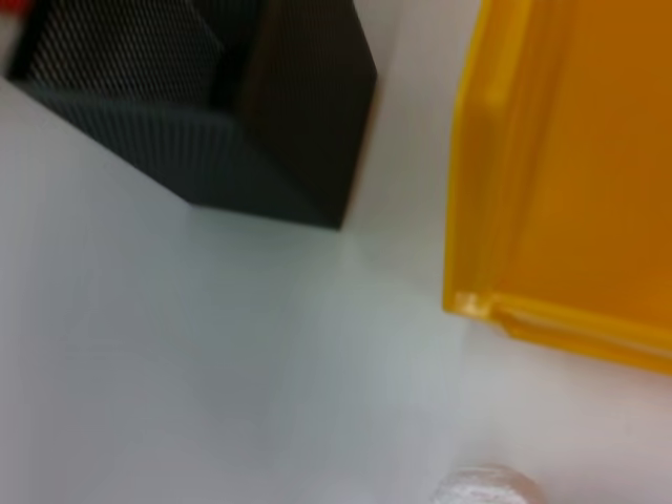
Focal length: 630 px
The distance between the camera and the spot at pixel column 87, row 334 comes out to 28 cm.
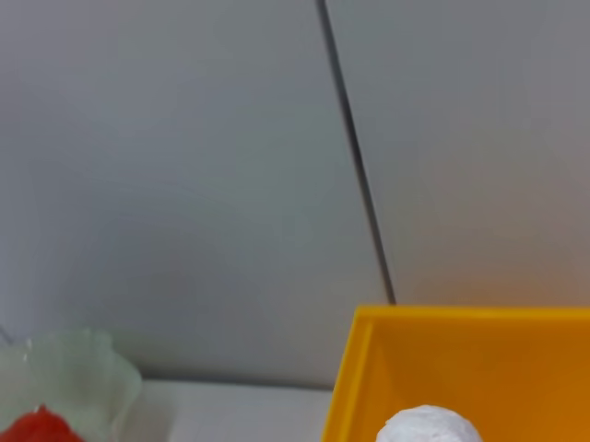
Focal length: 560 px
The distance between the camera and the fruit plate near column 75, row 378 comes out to 48 cm.
